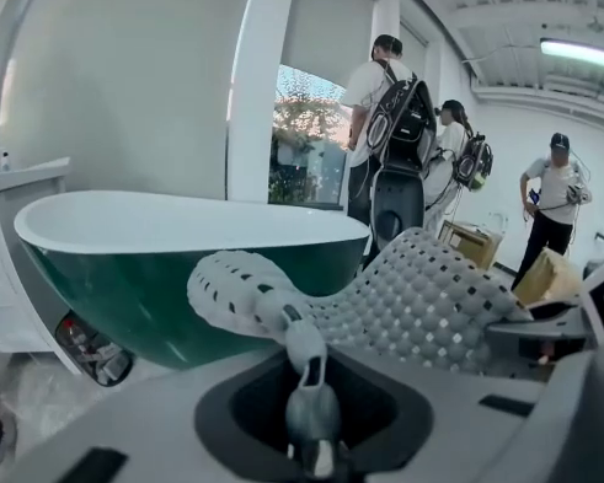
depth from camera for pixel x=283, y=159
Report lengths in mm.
~1247 mm

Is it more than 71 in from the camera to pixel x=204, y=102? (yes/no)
No

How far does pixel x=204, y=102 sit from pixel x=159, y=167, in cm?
~42.2 cm

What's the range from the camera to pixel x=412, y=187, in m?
~0.852 m

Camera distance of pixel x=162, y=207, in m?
~0.703 m

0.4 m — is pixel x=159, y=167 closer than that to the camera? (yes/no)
No

